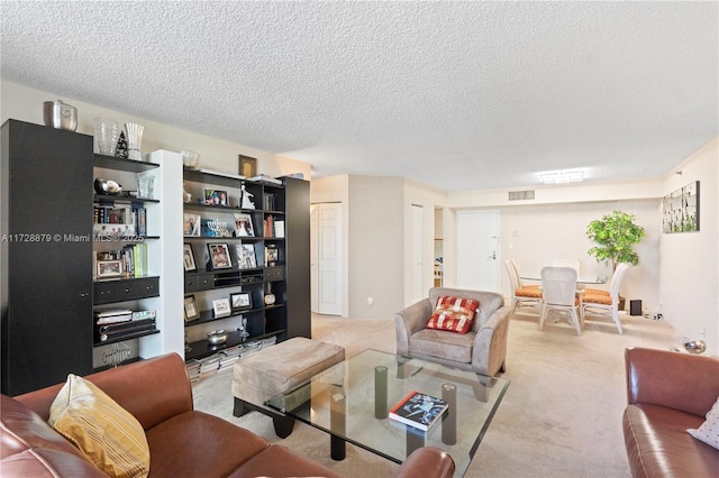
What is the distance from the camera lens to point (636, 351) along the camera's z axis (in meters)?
1.85

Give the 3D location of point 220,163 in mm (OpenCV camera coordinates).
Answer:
(-1560, -853, 3713)

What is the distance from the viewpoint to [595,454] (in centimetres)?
196

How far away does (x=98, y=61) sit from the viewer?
2.05 m

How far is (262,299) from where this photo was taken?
12.4ft

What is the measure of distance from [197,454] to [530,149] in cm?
426

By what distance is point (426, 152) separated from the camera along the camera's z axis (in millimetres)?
4117

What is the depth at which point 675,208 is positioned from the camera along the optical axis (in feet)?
15.6

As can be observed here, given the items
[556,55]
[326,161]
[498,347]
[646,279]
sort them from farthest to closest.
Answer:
[646,279]
[326,161]
[498,347]
[556,55]

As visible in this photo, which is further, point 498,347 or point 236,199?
point 236,199

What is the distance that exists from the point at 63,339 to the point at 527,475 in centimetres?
309

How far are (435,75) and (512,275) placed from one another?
160 inches

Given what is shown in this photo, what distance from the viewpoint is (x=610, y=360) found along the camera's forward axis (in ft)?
11.5

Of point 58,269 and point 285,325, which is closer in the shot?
point 58,269

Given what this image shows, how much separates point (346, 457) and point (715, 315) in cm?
399

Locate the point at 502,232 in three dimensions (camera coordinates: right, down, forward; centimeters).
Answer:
(324, -14, 747)

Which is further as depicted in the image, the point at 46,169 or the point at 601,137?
the point at 601,137

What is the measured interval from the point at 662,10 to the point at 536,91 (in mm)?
858

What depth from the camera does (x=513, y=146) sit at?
3.84 metres

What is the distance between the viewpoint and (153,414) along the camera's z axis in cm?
153

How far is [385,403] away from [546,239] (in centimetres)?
630

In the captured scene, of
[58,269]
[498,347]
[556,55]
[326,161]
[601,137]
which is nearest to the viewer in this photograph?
[556,55]

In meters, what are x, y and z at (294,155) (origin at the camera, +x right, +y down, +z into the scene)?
(-0.84, -1.09, 4.30)
